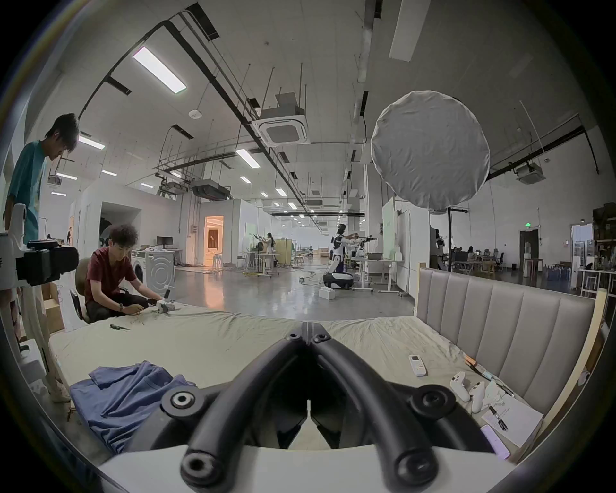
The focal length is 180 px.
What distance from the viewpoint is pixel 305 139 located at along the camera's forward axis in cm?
344.5

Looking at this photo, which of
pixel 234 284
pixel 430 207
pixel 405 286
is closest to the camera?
pixel 430 207

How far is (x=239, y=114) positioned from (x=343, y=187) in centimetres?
579.2

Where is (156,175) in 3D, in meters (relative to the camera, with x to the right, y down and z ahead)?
(-5.903, -2.756, 5.090)

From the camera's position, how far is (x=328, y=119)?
16.199 feet

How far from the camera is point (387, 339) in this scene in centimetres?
81.6

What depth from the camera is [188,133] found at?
4988mm

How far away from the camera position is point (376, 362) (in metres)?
0.63

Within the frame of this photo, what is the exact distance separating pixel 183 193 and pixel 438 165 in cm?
877.8

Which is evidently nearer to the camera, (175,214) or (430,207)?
(430,207)

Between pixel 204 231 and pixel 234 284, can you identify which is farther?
pixel 204 231

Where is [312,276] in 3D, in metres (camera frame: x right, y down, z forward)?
(0.152, 0.940, 5.700)

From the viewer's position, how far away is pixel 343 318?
2.35m

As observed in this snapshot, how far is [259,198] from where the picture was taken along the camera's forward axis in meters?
7.80

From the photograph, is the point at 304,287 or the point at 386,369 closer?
the point at 386,369

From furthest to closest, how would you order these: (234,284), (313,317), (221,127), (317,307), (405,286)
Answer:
(221,127), (234,284), (405,286), (317,307), (313,317)

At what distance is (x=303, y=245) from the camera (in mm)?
7560

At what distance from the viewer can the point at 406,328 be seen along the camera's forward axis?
3.001ft

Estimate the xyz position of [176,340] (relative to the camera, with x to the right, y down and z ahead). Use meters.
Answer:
(-0.659, 0.466, 0.676)

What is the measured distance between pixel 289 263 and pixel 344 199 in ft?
11.96

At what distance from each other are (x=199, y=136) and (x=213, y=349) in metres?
7.56

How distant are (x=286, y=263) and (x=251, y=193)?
3.54 meters

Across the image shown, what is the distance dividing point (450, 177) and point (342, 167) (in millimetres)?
7487
